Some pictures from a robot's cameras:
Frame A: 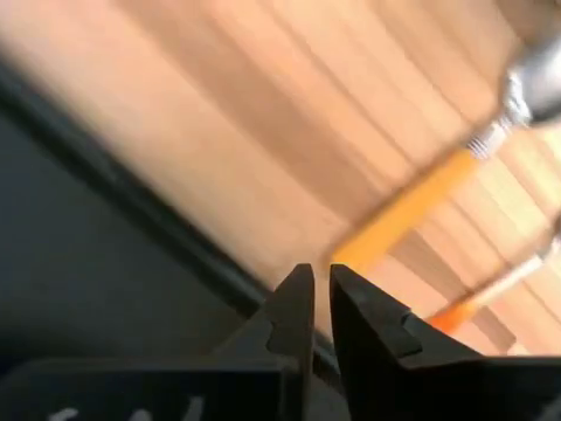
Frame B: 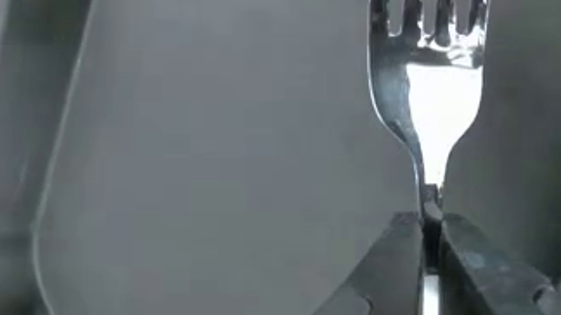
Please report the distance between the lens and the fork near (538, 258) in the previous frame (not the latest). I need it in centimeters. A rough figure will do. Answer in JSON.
{"estimate_cm": 22}
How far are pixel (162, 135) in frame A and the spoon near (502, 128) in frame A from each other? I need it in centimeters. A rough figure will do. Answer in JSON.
{"estimate_cm": 18}
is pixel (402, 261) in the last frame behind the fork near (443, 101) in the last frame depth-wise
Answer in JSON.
{"estimate": false}
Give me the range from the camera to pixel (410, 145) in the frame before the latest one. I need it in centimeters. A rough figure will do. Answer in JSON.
{"estimate_cm": 20}
